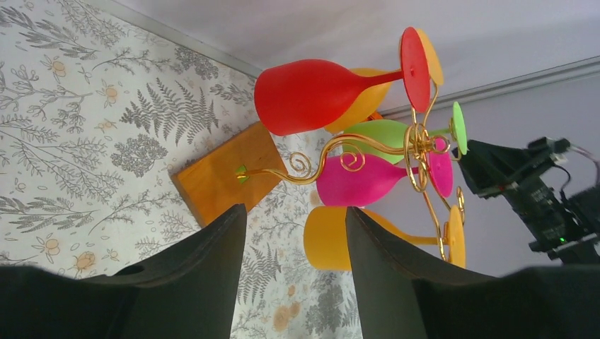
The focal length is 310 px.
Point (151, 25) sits 17.6 inches from the camera.
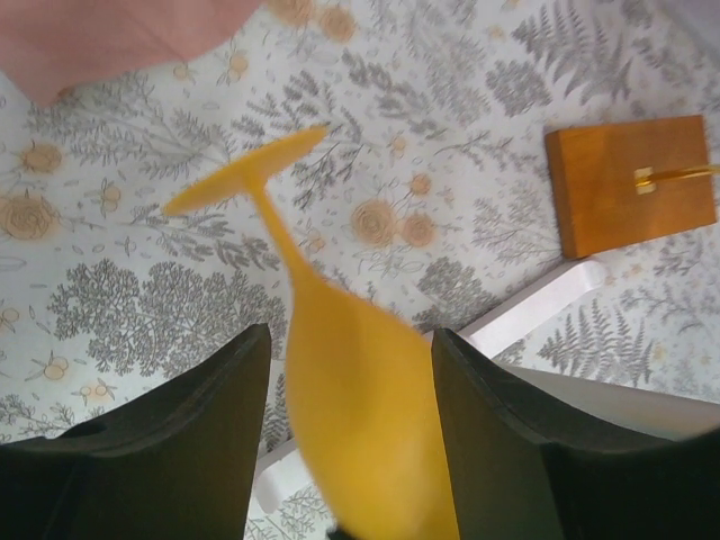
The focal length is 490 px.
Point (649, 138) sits 19.2 inches from the camera.
